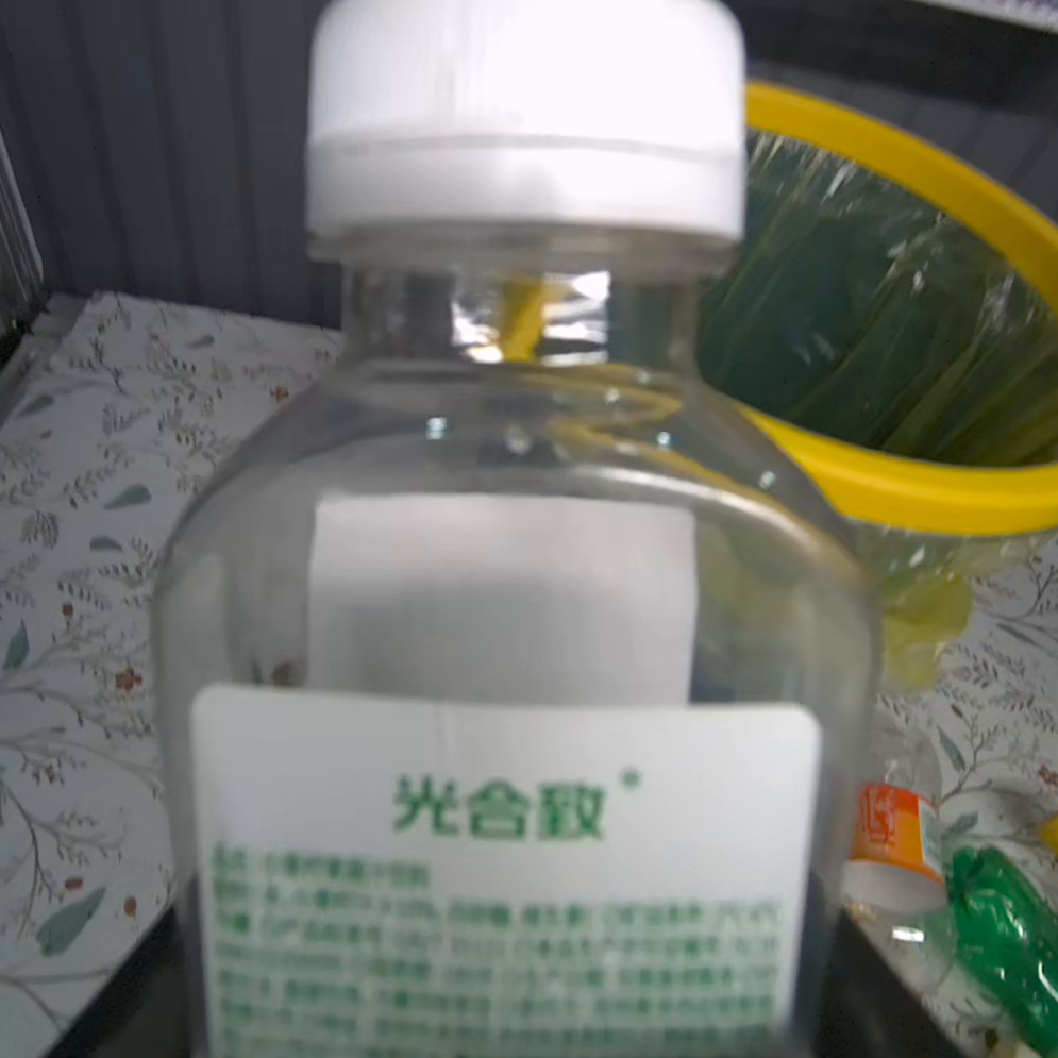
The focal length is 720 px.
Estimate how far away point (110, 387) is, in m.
0.576
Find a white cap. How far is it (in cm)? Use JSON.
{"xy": [518, 87], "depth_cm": 5.8}
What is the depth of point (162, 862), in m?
0.371
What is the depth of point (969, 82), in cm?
54.4
